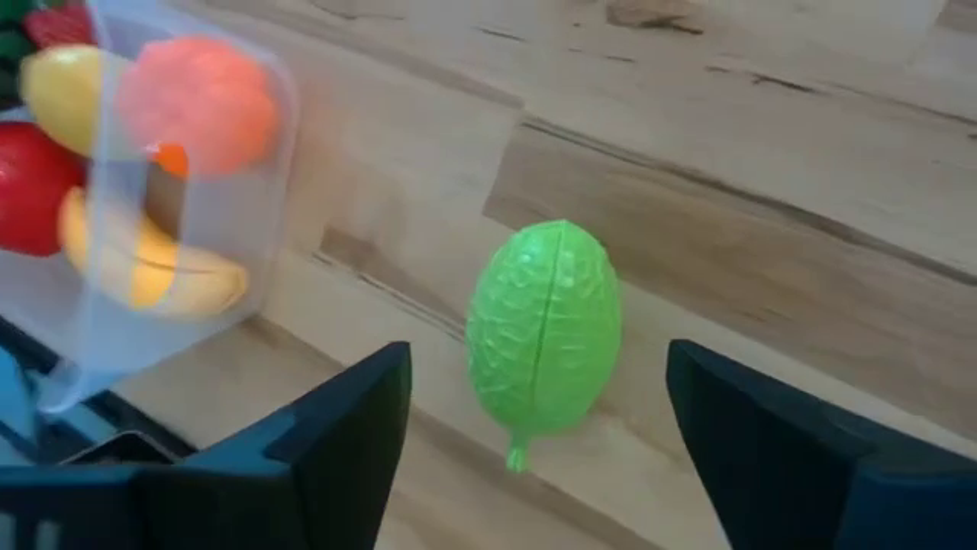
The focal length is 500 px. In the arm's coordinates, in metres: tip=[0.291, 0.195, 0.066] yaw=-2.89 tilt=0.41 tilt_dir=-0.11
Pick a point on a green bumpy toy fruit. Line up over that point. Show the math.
Green bumpy toy fruit: pixel (544, 315)
Where the gripper would land: (581, 313)
Error right in the picture ≈ -0.009 m
Error up in the picture ≈ -0.001 m
Picture right, in the arm's axes = (cos(yaw), sin(yaw)) = (cos(-2.89), sin(-2.89)) = (-0.969, -0.249)
Picture up, in the arm's axes = (-sin(yaw), cos(yaw)) = (0.249, -0.969)
Move = error right × picture right + error up × picture up = -0.009 × (-0.969, -0.249) + (-0.001) × (0.249, -0.969) = (0.008, 0.003) m
Target = tip + move = (0.291, 0.195) + (0.008, 0.003) = (0.299, 0.198) m
Length of the move = √(0.008² + 0.003²) = 0.009 m
Lined up before moving (within 0.02 m)? 0.009 < 0.02, so yes
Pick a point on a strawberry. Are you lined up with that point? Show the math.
Strawberry: pixel (55, 25)
Where the gripper would land: (581, 313)
Error right in the picture ≈ -0.222 m
Error up in the picture ≈ 0.098 m
Picture right, in the arm's axes = (cos(yaw), sin(yaw)) = (cos(-2.89), sin(-2.89)) = (-0.969, -0.249)
Picture up, in the arm's axes = (-sin(yaw), cos(yaw)) = (0.249, -0.969)
Move = error right × picture right + error up × picture up = -0.222 × (-0.969, -0.249) + 0.098 × (0.249, -0.969) = (0.240, -0.040) m
Target = tip + move = (0.291, 0.195) + (0.240, -0.040) = (0.531, 0.155) m
Length of the move = √(0.240² + (-0.040)²) = 0.243 m
Lined up (within 0.02 m)? 0.243 ≥ 0.02, so no
